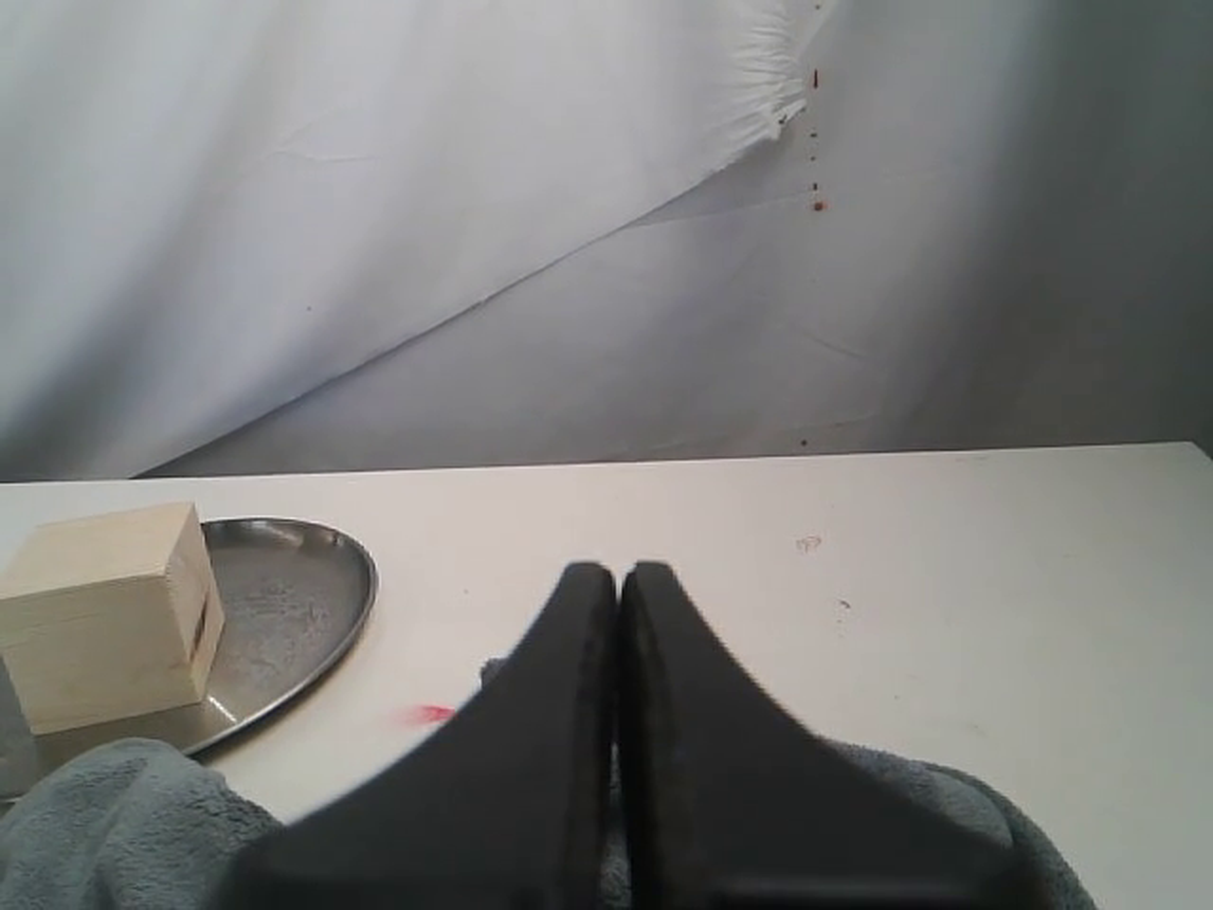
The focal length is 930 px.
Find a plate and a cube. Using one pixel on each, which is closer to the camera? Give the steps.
Plate: pixel (296, 579), depth ~ 59.3 cm
Cube: pixel (110, 611), depth ~ 45.7 cm
Compare the depths: 45.7 < 59.3
Answer: cube
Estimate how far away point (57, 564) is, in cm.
47.0
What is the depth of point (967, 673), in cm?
45.3
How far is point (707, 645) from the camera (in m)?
0.093
